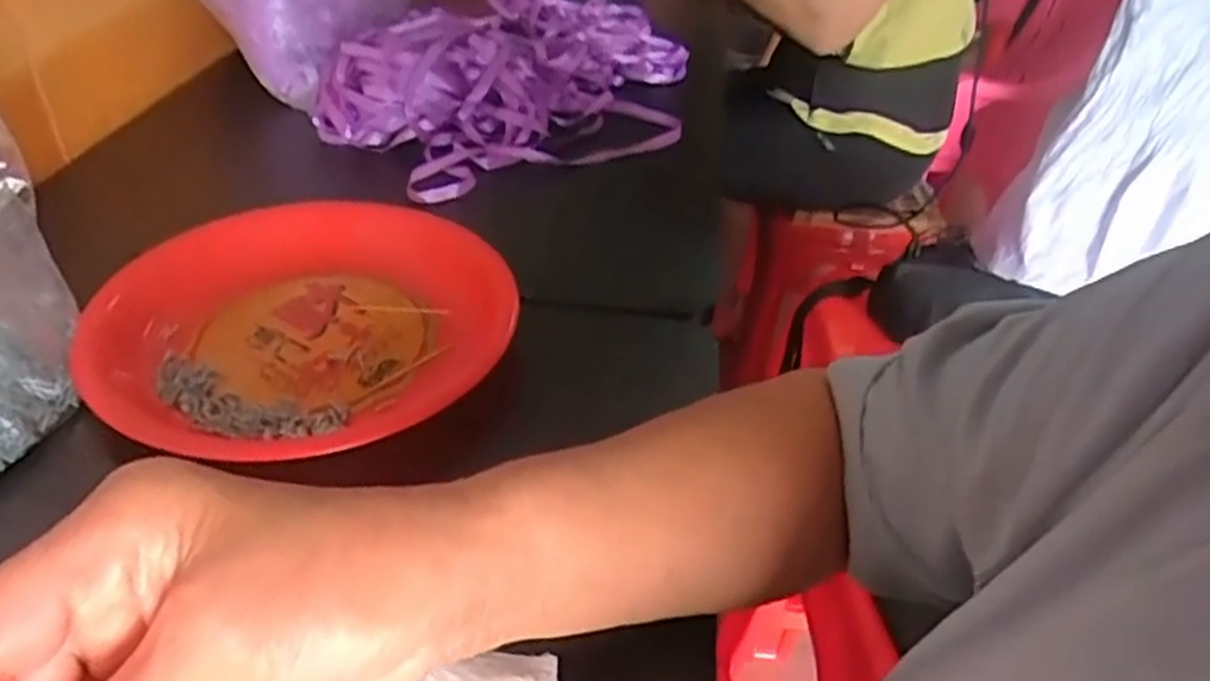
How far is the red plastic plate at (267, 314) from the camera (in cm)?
48.9
